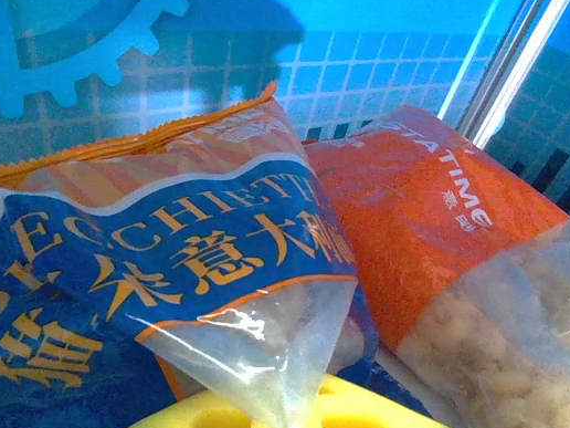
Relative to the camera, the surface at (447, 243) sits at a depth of 207 mm.
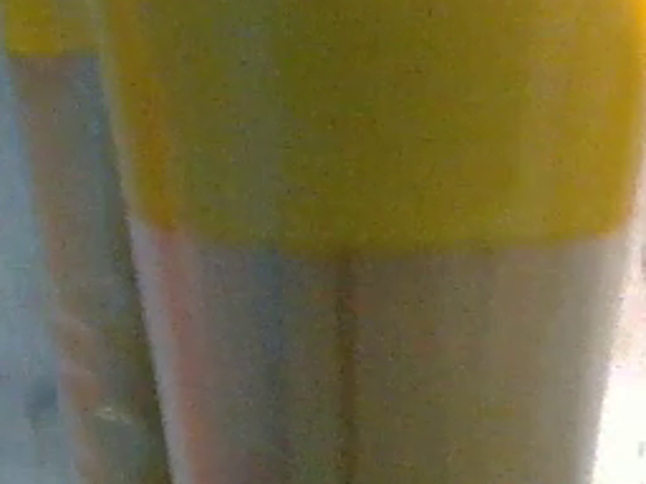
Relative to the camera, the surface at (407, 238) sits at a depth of 47 mm.
